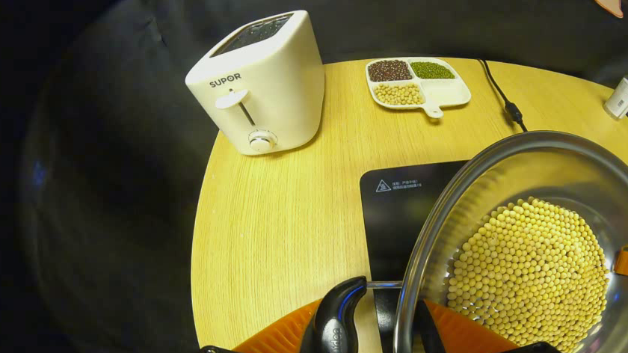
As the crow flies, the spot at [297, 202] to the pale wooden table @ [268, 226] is 2 inches.
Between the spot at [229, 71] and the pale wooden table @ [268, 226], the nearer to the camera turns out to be the spot at [229, 71].
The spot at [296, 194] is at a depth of 11 inches.
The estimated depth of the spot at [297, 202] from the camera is 11 inches.
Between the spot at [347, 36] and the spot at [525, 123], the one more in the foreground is the spot at [525, 123].
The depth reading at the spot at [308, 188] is 11 inches.
